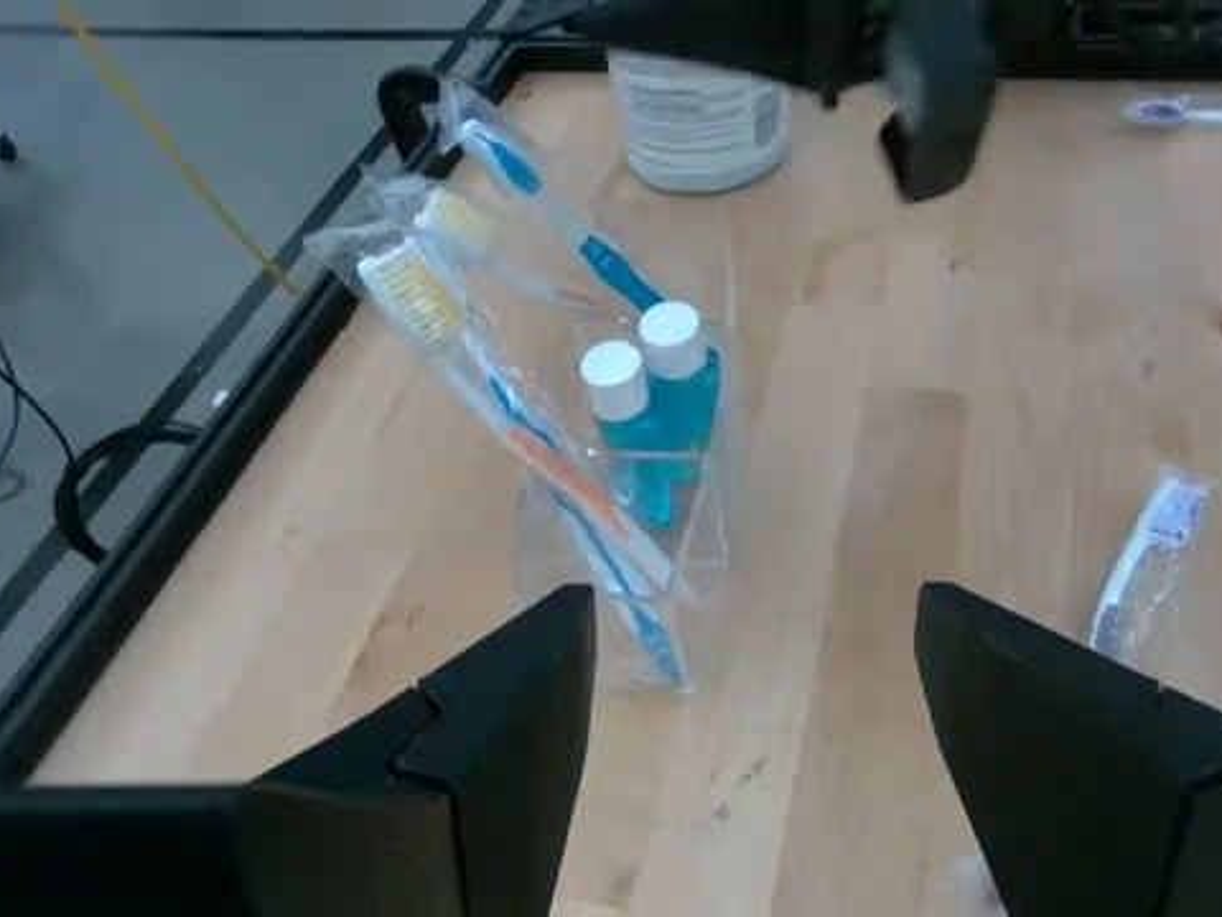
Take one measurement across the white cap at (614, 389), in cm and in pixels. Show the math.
True span: about 2.9 cm
Edges: (607, 342), (620, 419)
Span in the image = sqrt((620 - 607)^2 + (419 - 342)^2) = 78 px
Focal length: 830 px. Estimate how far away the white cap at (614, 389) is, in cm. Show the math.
Distance from the camera = focal length * true span / span in the image = 830 * 2.9 / 78 = 30.9 cm
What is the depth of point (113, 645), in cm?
35.6
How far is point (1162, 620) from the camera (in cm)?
30.7
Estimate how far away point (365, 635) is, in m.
0.349
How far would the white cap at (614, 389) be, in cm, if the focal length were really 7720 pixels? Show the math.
Distance from the camera = focal length * true span / span in the image = 7720 * 2.9 / 78 = 287.0 cm
